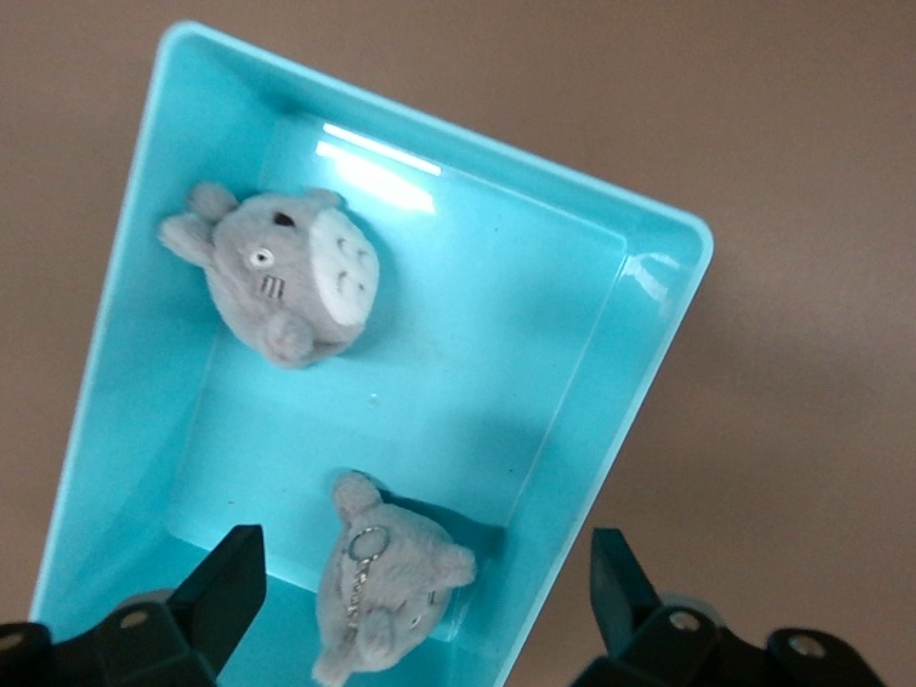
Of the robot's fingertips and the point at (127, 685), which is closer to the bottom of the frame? The point at (127, 685).
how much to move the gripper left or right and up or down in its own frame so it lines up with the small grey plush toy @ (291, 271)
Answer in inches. Left 2.8 inches; up 3.6 inches.
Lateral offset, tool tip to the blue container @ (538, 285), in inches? Right 2.2 inches.
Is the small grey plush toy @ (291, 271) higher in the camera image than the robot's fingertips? Yes.
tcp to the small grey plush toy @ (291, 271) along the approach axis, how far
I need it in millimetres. 108 millimetres.
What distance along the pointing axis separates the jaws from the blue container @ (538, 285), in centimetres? 17.9 centimetres.
